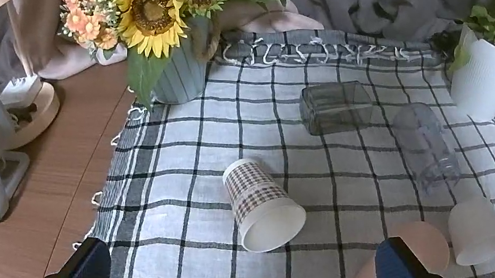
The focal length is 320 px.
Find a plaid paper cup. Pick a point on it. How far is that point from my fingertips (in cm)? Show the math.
Where the fingertips would meet: pixel (242, 231), depth ≈ 13.1 cm
Plaid paper cup: pixel (263, 206), depth ≈ 31.0 cm
Forward = object depth - fingertip depth = 31.0 - 13.1 = 17.9 cm
Right of the fingertips ≈ 2.0 cm
Down from the fingertips ≈ 2.2 cm
Total distance = sqrt(forward^2 + right^2 + down^2) = sqrt(17.9^2 + 2.0^2 + 2.2^2) = 18.1 cm
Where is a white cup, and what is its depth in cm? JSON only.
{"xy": [475, 230], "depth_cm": 27.7}
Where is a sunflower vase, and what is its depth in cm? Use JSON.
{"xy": [174, 75], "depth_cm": 47.9}
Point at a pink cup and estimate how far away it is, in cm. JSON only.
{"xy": [428, 243], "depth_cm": 22.2}
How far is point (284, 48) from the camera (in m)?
0.59
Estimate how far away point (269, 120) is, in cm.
49.2
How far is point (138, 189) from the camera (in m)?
0.41
